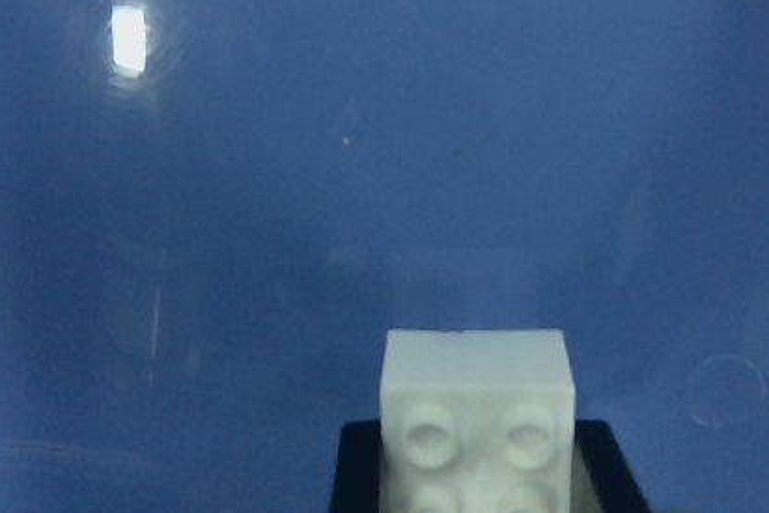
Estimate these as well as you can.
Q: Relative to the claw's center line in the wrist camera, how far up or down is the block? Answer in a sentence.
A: That's 1.9 cm up, gripper frame.
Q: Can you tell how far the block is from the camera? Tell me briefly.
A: Estimated at 14.6 cm.
